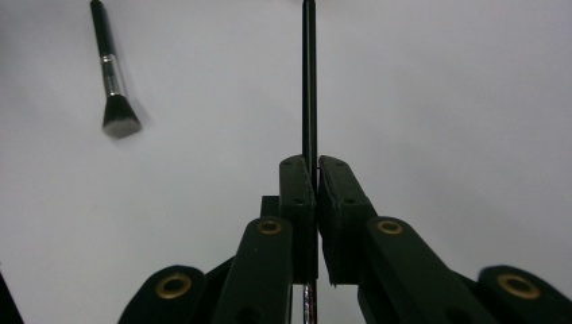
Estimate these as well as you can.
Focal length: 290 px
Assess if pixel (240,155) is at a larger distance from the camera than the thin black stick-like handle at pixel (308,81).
yep
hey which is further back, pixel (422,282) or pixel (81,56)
pixel (81,56)
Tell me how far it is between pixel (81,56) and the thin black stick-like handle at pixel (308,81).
approx. 25.7 cm
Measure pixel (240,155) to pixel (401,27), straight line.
approx. 15.6 cm
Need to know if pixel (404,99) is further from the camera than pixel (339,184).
yep
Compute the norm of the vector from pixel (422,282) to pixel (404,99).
approx. 17.2 cm
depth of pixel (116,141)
approx. 22.1 cm
